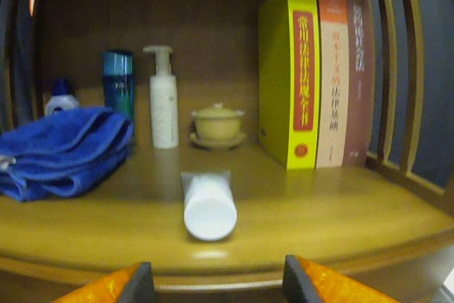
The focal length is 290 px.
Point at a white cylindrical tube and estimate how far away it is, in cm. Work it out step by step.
Location: (209, 206)
Opposite edges: (183, 208), (234, 205)
Size in pixels = √((234 − 183)² + (208 − 205)²) = 51 px
Actual size ≈ 3.5 cm
Distance from the camera = focal length × actual size / size in pixels = 290 × 3.5 / 51 = 19.9 cm
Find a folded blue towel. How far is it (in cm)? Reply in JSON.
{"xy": [55, 153], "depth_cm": 26.5}
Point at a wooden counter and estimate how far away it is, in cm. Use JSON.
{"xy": [329, 221], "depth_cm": 21.7}
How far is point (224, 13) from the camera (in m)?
0.436
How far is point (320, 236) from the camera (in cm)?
19.7
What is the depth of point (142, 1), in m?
0.422
